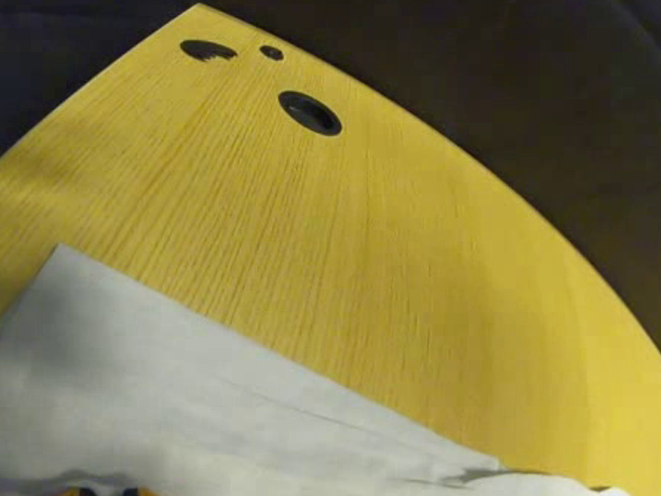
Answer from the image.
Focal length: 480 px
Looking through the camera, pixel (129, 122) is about 23.1 centimetres away.
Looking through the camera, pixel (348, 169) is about 31.8 centimetres away.
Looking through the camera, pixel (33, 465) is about 10.0 centimetres away.
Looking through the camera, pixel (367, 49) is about 40.3 centimetres away.
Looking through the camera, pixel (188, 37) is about 33.8 centimetres away.
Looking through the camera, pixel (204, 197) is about 22.4 centimetres away.
